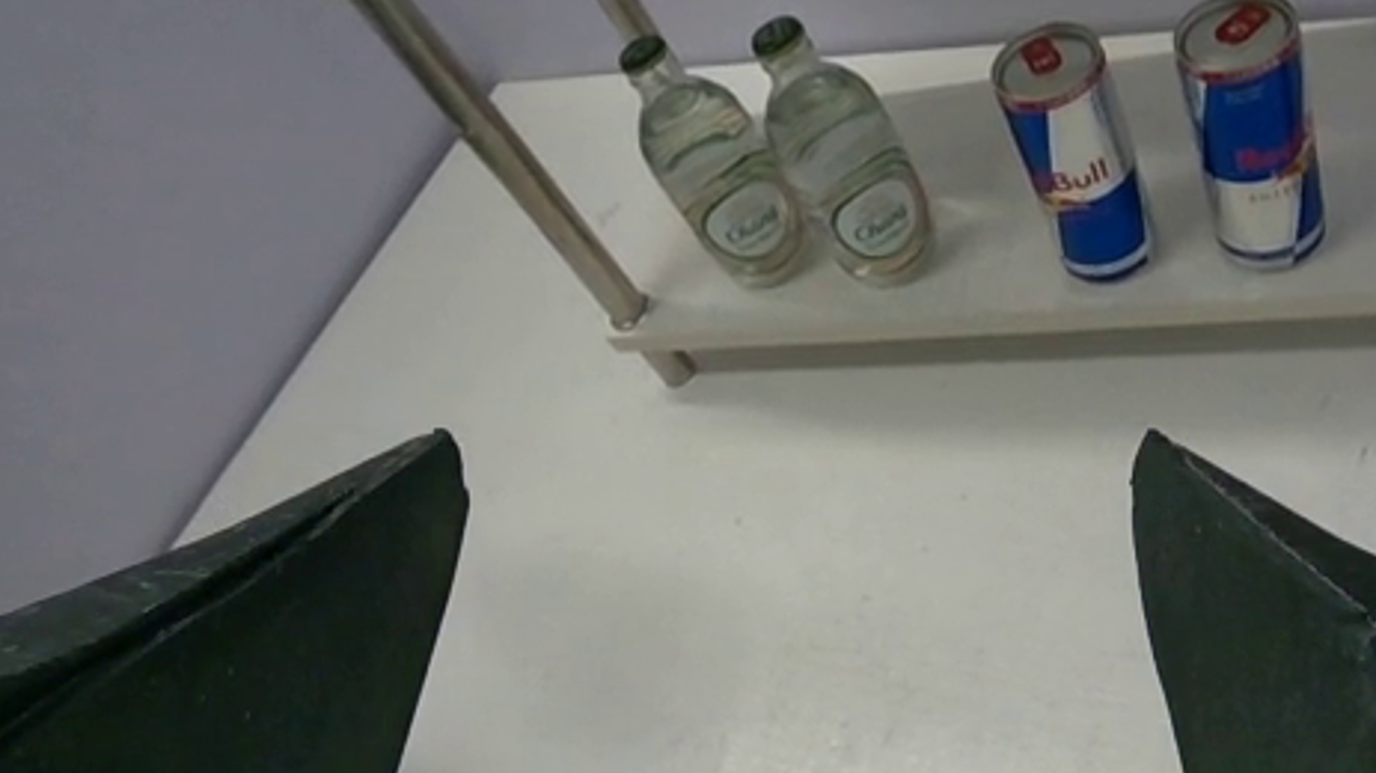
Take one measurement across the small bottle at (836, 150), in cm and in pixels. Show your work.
Actual size ≈ 6.0 cm
Edge pixels: (788, 175), (892, 123)
Size in the image = √((892 - 788)² + (175 - 123)²) = 116 px
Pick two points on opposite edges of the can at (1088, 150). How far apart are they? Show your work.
Actual size ≈ 4.8 cm
Edge pixels: (1027, 168), (1127, 139)
Size in the image = √((1127 - 1027)² + (168 - 139)²) = 104 px
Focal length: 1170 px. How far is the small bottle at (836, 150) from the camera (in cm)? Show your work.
Distance from the camera = focal length × actual size / size in the image = 1170 × 6.0 / 116 = 60.5 cm
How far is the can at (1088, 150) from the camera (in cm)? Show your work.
Distance from the camera = focal length × actual size / size in the image = 1170 × 4.8 / 104 = 54.0 cm
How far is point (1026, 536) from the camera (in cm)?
61.4
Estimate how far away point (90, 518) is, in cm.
85.4
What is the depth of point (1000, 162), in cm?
70.5
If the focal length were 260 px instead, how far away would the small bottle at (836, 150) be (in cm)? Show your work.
Distance from the camera = focal length × actual size / size in the image = 260 × 6.0 / 116 = 13.4 cm
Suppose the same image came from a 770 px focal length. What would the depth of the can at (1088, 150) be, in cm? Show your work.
Distance from the camera = focal length × actual size / size in the image = 770 × 4.8 / 104 = 35.5 cm
